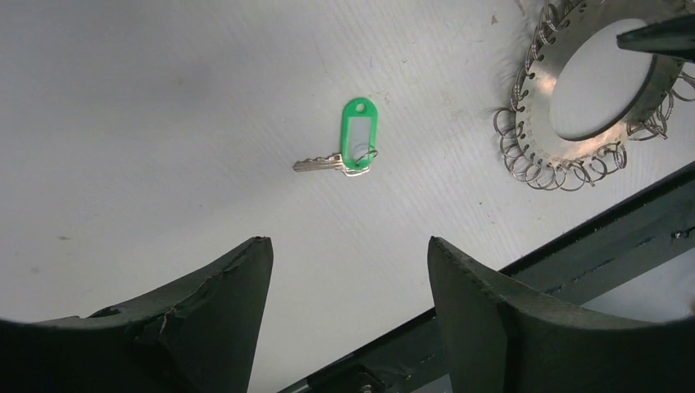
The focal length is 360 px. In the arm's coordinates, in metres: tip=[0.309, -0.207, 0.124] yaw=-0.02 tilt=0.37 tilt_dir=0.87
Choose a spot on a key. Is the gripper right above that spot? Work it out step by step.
Key: pixel (326, 163)
Spot straight below the gripper: (313, 142)
Error right in the picture ≈ 0.007 m
Error up in the picture ≈ -0.016 m
Picture right, in the arm's axes = (cos(yaw), sin(yaw)) = (cos(-0.02), sin(-0.02)) = (1.000, -0.020)
Picture up, in the arm's axes = (-sin(yaw), cos(yaw)) = (0.020, 1.000)
Move = error right × picture right + error up × picture up = 0.007 × (1.000, -0.020) + (-0.016) × (0.020, 1.000) = (0.007, -0.016) m
Target = tip + move = (0.309, -0.207) + (0.007, -0.016) = (0.316, -0.223) m
Length of the move = √(0.007² + (-0.016)²) = 0.017 m
Lined up (within 0.02 m)? 0.017 < 0.02, so yes
